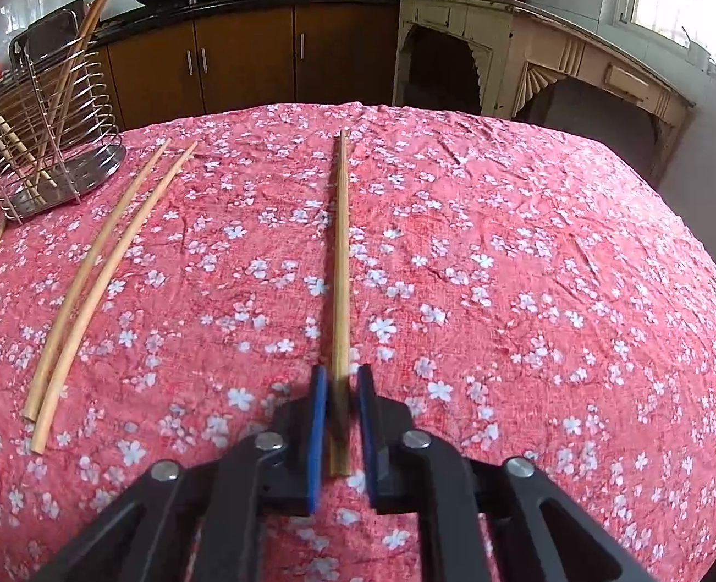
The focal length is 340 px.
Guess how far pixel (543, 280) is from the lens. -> About 0.176 m
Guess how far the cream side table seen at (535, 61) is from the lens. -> About 0.483 m
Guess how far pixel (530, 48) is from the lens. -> About 0.460 m
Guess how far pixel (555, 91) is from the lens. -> About 0.847 m
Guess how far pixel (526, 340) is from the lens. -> About 0.147 m
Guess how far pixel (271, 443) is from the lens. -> About 0.074 m
